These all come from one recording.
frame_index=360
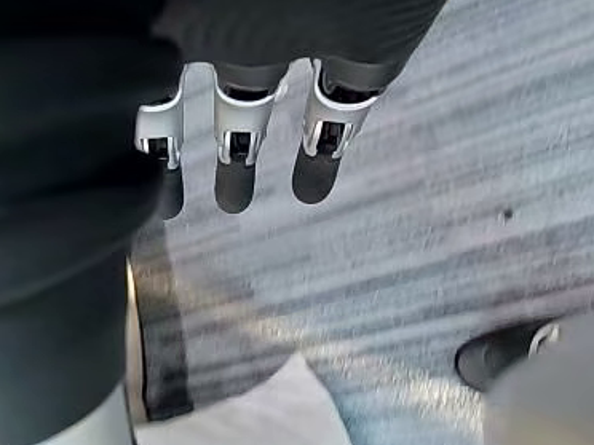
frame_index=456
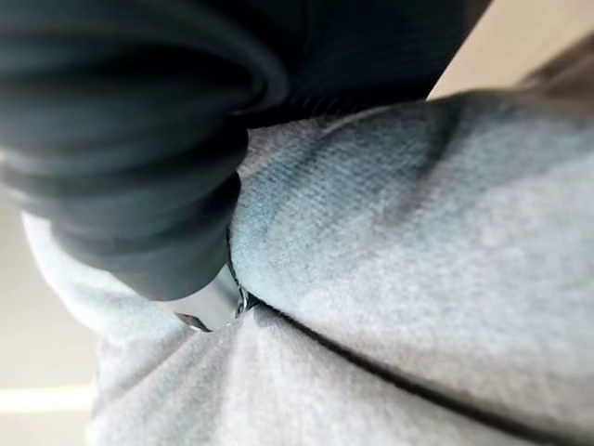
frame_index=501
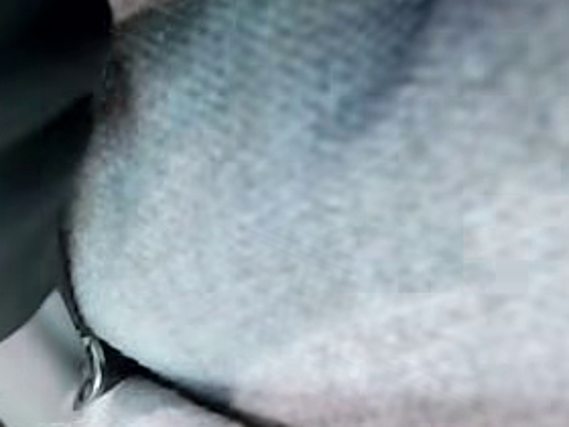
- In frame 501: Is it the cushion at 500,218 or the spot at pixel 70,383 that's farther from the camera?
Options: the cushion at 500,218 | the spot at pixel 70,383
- the spot at pixel 70,383
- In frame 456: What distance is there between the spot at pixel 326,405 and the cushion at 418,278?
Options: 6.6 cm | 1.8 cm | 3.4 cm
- 3.4 cm
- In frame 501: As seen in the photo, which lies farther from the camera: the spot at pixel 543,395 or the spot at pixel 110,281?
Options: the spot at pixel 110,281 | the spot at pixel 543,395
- the spot at pixel 110,281
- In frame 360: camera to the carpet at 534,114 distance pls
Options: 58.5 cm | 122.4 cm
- 58.5 cm
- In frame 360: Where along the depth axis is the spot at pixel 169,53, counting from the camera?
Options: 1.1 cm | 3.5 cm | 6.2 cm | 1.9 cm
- 6.2 cm
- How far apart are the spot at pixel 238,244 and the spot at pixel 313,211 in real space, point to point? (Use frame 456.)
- 2.4 cm
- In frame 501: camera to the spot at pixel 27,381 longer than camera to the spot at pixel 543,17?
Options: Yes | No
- Yes
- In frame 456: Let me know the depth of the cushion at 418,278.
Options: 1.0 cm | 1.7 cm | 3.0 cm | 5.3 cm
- 5.3 cm
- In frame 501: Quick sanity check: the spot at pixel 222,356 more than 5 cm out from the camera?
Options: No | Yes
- Yes
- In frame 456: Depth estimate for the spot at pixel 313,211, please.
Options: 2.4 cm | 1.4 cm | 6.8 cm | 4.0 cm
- 6.8 cm
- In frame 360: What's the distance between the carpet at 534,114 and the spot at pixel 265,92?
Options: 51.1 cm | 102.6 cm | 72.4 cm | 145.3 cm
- 51.1 cm
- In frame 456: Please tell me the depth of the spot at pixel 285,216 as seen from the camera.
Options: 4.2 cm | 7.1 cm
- 7.1 cm
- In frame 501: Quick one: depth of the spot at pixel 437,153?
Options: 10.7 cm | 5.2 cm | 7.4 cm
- 5.2 cm
